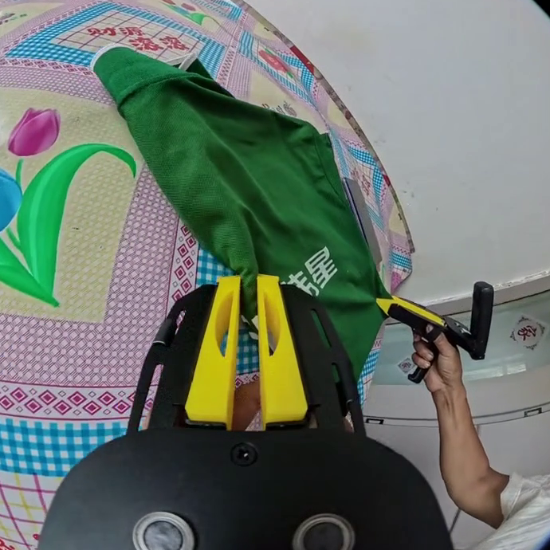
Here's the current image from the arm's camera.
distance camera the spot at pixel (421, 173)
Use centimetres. 70.8 cm.
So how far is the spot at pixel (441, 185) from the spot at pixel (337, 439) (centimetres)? 96.3 cm.
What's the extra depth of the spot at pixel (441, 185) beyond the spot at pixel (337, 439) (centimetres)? 63.7 cm.
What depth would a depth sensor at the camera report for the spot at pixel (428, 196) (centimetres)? 73.7 cm.
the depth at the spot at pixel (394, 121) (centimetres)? 64.6 cm.
